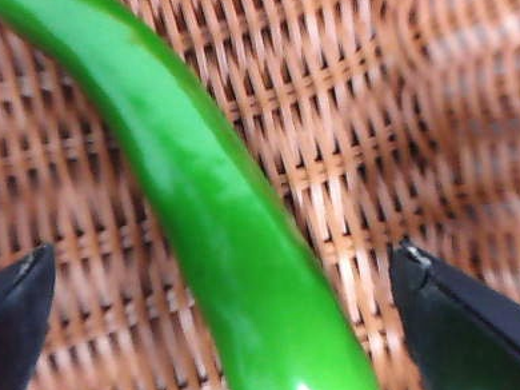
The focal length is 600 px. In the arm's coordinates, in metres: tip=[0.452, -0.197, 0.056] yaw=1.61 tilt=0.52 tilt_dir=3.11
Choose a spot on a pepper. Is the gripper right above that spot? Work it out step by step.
Pepper: pixel (175, 160)
Where the gripper would land: (225, 263)
Error right in the picture ≈ -0.011 m
Error up in the picture ≈ 0.022 m
Picture right, in the arm's axes = (cos(yaw), sin(yaw)) = (cos(1.61), sin(1.61)) = (-0.039, 0.999)
Picture up, in the arm's axes = (-sin(yaw), cos(yaw)) = (-0.999, -0.039)
Move = error right * picture right + error up * picture up = -0.011 * (-0.039, 0.999) + 0.022 * (-0.999, -0.039) = (-0.022, -0.012) m
New position = tip + move = (0.452, -0.197) + (-0.022, -0.012) = (0.430, -0.209) m
Length of the move = sqrt((-0.022)^2 + (-0.012)^2) = 0.025 m
Lined up (within 0.02 m)? 0.025 >= 0.02, so no
